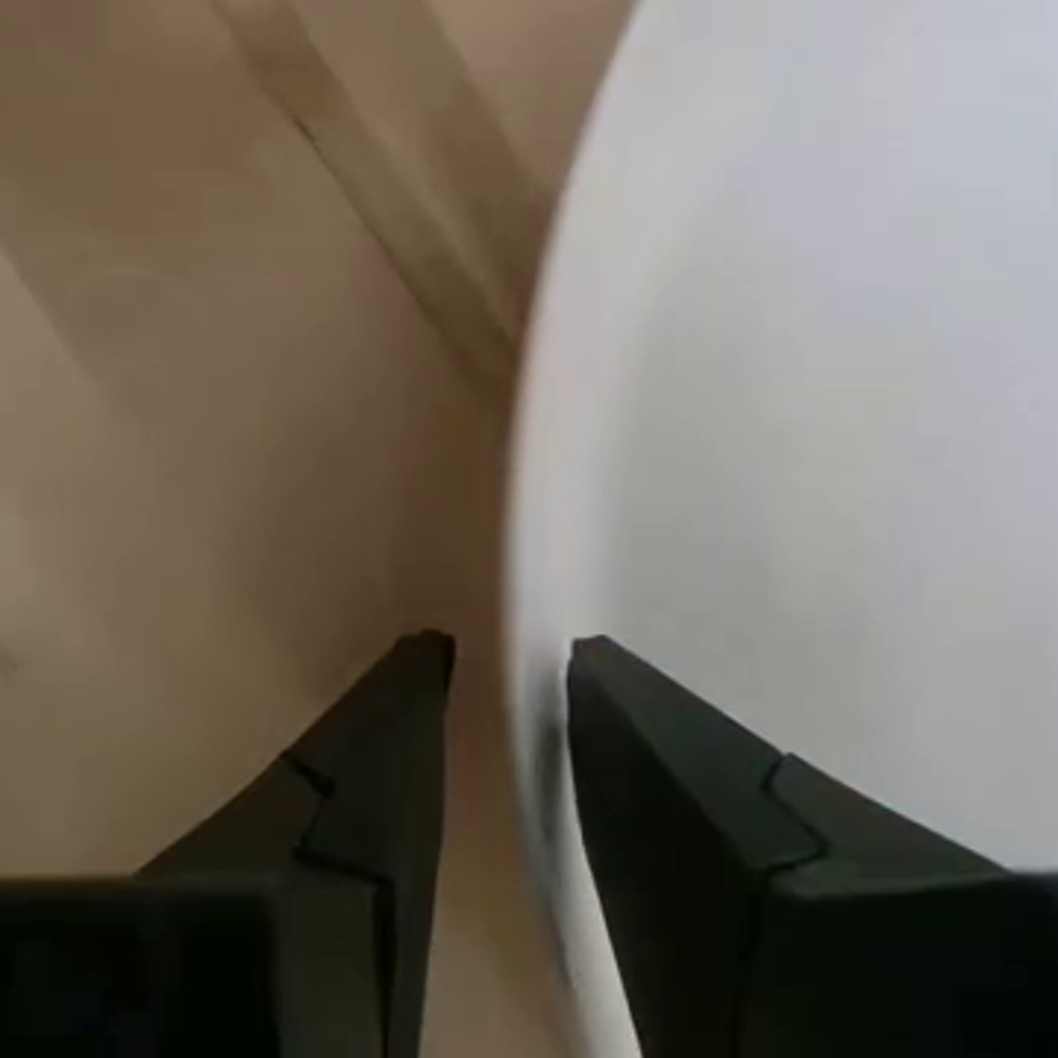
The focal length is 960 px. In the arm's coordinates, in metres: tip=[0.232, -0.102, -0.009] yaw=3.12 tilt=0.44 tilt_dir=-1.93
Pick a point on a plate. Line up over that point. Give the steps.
Plate: pixel (974, 501)
Spot straight below the gripper: (523, 690)
Gap right in the image: about 0.062 m
Gap up in the image: about 0.023 m
Image right, in the arm's axes = (cos(yaw), sin(yaw)) = (cos(3.12), sin(3.12)) = (-1.000, 0.022)
Image up, in the arm's axes = (-sin(yaw), cos(yaw)) = (-0.022, -1.000)
Move = gap right * image right + gap up * image up = 0.062 * (-1.000, 0.022) + 0.023 * (-0.022, -1.000) = (-0.063, -0.022) m
Goal = tip + move = (0.232, -0.102) + (-0.063, -0.022) = (0.169, -0.124) m
Length of the move = sqrt((-0.063)^2 + (-0.022)^2) = 0.067 m
Lined up to begin with (within 0.02 m)? 0.067 >= 0.02, so no
